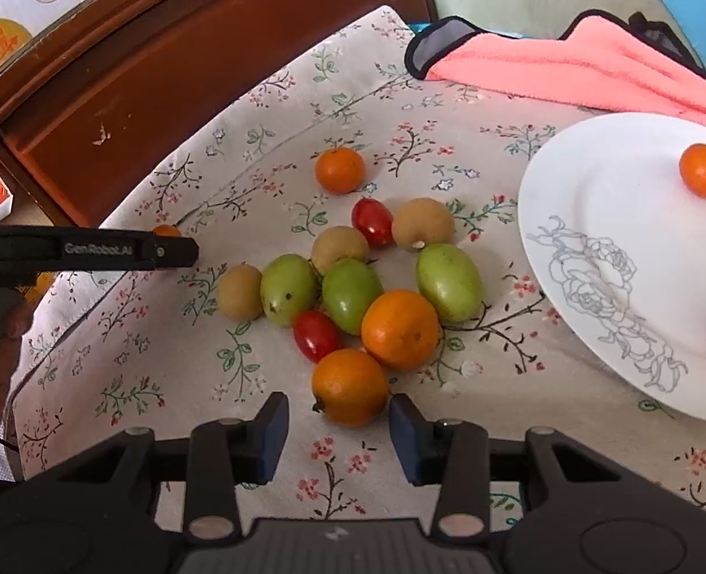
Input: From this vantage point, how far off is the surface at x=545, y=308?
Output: 17.2 centimetres
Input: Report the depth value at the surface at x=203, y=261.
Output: 25.9 centimetres
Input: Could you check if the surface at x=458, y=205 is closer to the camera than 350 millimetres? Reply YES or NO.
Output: YES
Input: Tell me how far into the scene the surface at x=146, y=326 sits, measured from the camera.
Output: 24.2 centimetres
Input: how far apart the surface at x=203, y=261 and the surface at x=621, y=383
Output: 24.1 centimetres
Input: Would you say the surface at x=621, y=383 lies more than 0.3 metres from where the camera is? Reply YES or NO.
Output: NO
